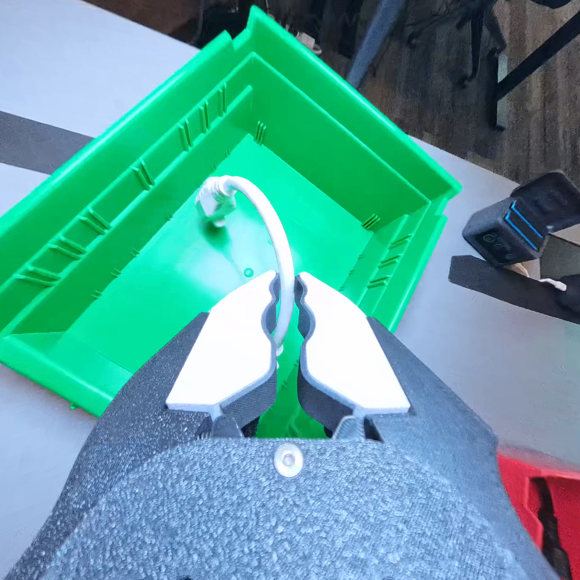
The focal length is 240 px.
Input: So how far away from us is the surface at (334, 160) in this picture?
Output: 24.3 cm.
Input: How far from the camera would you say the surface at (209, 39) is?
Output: 100.0 cm.
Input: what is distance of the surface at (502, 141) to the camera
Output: 147.7 cm.
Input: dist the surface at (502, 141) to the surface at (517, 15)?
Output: 109.2 cm.
